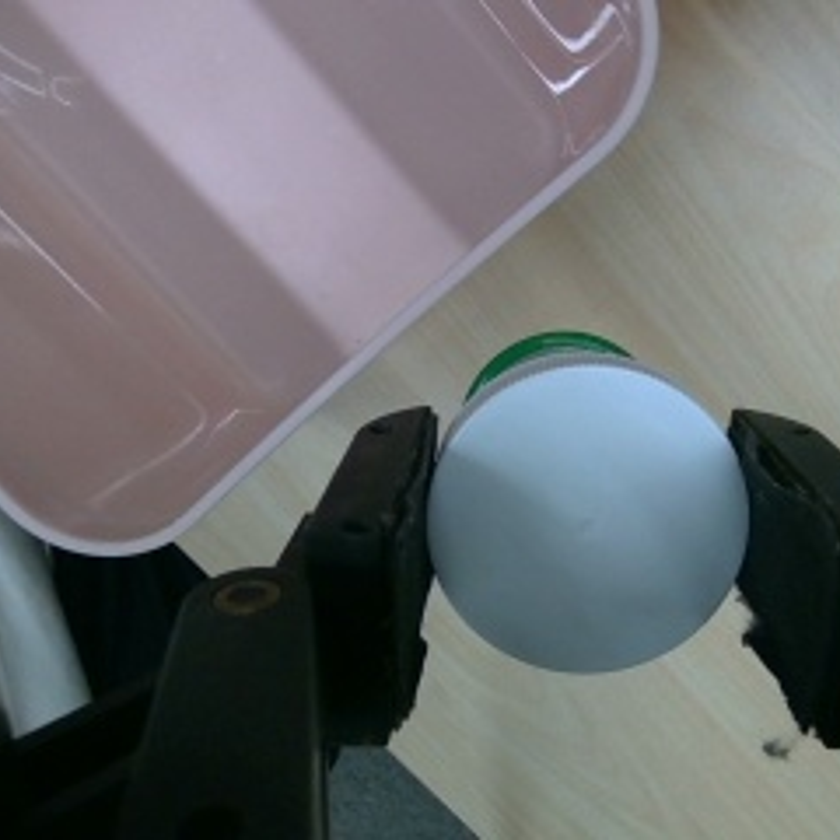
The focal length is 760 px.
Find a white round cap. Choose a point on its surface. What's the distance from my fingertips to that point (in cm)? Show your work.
Where the fingertips would meet: at (573, 463), depth ~ 11.2 cm
White round cap: at (589, 488), depth ~ 8.9 cm
Ahead = object depth - fingertip depth = 8.9 - 11.2 = -2.3 cm
Right of the fingertips ~ 0.0 cm
Down from the fingertips ~ 0.2 cm
Total distance = sqrt(ahead**2 + right**2 + down**2) = sqrt((-2.3)**2 + 0.0**2 + 0.2**2) = 2.3 cm
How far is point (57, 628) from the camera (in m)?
0.319
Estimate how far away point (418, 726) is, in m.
0.300
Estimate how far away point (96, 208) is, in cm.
25.9
